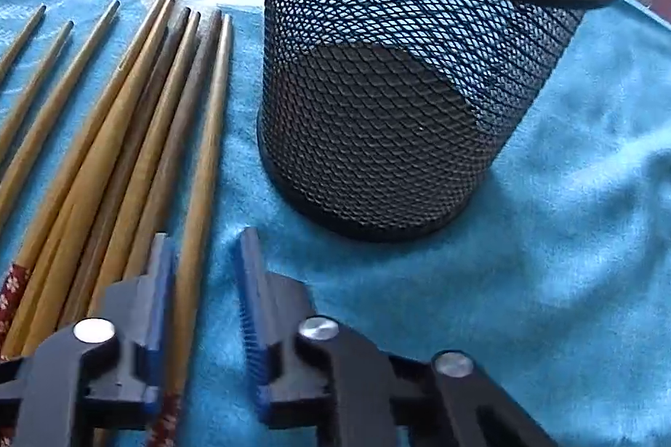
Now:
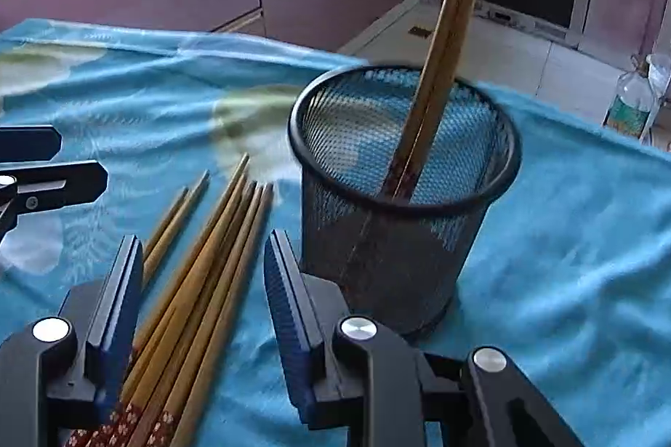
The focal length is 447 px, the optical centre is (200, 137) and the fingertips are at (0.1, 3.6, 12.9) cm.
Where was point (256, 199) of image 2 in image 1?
[191, 31]
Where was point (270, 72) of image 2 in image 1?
out of view
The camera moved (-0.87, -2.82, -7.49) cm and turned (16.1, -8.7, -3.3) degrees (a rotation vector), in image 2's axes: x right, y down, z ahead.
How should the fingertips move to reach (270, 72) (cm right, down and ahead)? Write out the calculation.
In image 1: out of view, so can't triangulate
Estimated depth: about 36.3 cm
Right of the camera: about 5.8 cm
Down from the camera: about -5.4 cm
From the fingertips = (right, down, depth) - fingertips = (5.8, -5.4, 36.3) - (0.1, 3.6, 12.9) = (5.7, -9.0, 23.4) cm
Between the fingers? no
